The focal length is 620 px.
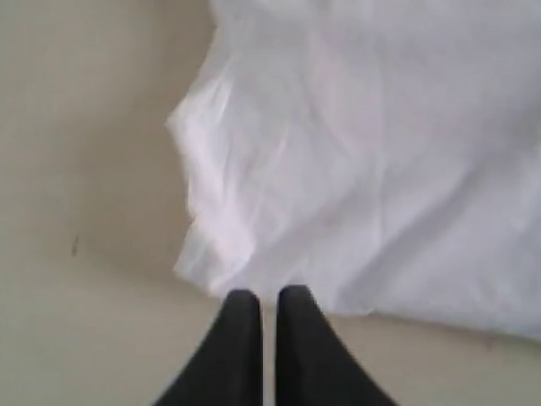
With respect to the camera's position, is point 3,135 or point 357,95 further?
point 3,135

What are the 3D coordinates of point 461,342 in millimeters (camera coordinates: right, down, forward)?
(90, 66, 297)

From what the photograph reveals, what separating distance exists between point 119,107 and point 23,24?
0.399ft

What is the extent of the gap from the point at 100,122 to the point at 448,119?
237 millimetres

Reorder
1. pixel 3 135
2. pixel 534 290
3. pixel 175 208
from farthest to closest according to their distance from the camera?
pixel 3 135 > pixel 175 208 > pixel 534 290

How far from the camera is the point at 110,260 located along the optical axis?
0.39m

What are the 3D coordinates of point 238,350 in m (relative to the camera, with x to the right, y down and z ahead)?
(-0.005, 0.022, 0.093)

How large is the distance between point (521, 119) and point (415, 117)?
45 mm

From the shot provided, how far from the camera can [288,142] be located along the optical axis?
31.0cm

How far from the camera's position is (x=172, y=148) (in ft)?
1.26

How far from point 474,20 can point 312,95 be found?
81 millimetres

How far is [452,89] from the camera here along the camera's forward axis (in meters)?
0.28

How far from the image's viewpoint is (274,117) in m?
0.31

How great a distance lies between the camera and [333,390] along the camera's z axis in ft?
0.27

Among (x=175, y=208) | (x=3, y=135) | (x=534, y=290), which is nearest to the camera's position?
(x=534, y=290)

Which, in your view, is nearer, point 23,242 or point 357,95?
point 357,95

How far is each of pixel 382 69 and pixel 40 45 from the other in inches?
10.93

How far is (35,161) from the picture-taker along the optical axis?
0.43 m

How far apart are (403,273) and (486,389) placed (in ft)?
0.21

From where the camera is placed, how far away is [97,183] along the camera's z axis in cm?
40.8

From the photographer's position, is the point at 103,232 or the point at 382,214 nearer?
the point at 382,214

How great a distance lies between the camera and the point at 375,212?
0.962 ft

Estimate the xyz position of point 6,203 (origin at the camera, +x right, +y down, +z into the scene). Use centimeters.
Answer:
(-18.8, 0.0, 44.1)
